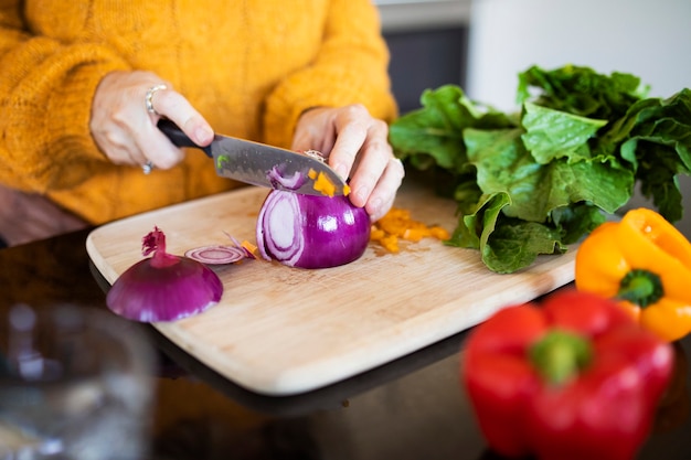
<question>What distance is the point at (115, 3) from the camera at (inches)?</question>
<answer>36.8</answer>
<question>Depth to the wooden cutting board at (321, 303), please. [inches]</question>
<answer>30.2</answer>
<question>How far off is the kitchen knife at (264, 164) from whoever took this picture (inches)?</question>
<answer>32.8</answer>
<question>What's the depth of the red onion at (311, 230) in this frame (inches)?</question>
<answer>32.0</answer>
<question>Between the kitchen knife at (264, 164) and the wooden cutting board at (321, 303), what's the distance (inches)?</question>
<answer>5.1</answer>
